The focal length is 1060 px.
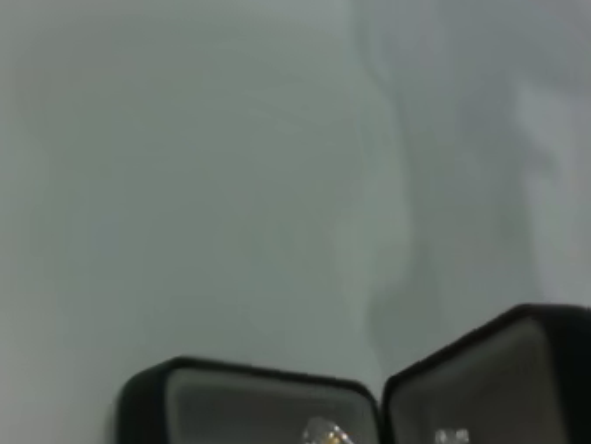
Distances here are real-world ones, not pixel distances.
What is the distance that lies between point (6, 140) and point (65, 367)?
1.99 inches

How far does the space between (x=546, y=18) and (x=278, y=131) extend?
0.557 feet

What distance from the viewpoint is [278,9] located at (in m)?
0.303

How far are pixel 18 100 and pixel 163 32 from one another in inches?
2.06

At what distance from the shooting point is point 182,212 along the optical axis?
246 mm

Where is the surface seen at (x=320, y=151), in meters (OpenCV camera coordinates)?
(0.007, -0.019, 0.290)

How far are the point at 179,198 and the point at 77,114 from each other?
0.100 ft

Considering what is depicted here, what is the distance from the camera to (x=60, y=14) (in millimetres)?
246

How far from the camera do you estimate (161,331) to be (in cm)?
22.4

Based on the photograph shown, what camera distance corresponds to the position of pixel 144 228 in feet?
0.774

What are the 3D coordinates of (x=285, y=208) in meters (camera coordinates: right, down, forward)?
(-0.002, -0.003, 0.271)

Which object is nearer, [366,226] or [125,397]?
[125,397]

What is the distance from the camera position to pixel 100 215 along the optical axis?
9.03 inches

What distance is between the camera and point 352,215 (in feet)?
0.938

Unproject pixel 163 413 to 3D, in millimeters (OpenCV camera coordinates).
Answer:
(-25, 37, 199)

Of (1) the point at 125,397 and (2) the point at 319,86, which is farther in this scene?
(2) the point at 319,86

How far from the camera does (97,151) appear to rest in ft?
0.776

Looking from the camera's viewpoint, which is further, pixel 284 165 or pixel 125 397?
pixel 284 165

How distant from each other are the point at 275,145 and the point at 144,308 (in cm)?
7.1

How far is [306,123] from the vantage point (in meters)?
0.291
